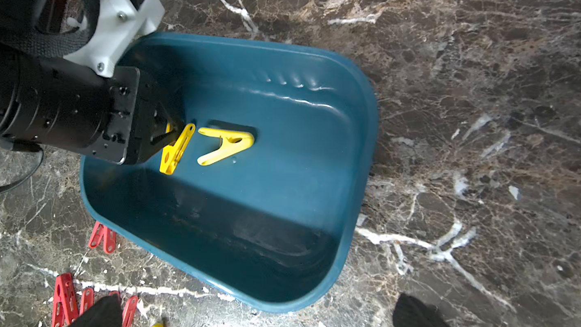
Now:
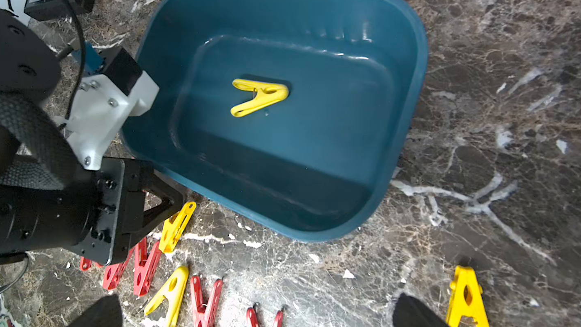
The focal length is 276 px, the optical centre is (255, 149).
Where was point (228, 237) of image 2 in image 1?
[202, 290]
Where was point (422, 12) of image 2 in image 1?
[378, 57]
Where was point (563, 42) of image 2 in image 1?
[509, 88]
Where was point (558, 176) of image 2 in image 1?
[513, 222]
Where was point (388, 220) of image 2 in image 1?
[357, 270]
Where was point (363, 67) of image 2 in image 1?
[325, 114]
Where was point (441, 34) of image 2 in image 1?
[397, 80]
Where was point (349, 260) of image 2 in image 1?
[321, 312]
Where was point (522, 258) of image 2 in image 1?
[484, 306]
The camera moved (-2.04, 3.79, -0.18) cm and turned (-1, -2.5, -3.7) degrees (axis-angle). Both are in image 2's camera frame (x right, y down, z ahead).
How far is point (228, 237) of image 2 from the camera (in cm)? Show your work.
Match in image 1: (202, 290)
Lens distortion: small, but non-square pixels can throw off triangulation
Depth by eye ≈ 26.8 cm
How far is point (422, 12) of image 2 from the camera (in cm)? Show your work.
Match in image 1: (378, 57)
Lens distortion: small, but non-square pixels can throw off triangulation
Depth by eye ≈ 23.3 cm
